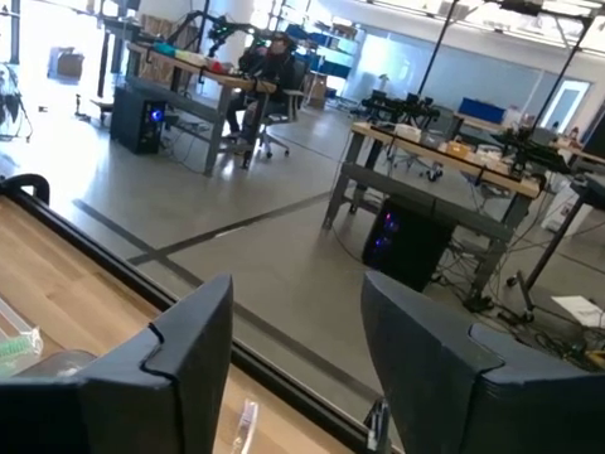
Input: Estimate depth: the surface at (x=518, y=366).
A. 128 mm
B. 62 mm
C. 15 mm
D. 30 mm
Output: B
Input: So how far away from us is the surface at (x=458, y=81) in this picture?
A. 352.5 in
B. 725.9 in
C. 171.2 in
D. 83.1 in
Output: C
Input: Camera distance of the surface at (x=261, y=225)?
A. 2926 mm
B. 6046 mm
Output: A
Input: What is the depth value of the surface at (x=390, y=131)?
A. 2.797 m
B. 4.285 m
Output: A
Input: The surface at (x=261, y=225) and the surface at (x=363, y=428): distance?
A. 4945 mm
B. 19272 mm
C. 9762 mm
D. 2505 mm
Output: D
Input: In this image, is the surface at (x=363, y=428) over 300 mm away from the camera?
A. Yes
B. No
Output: A
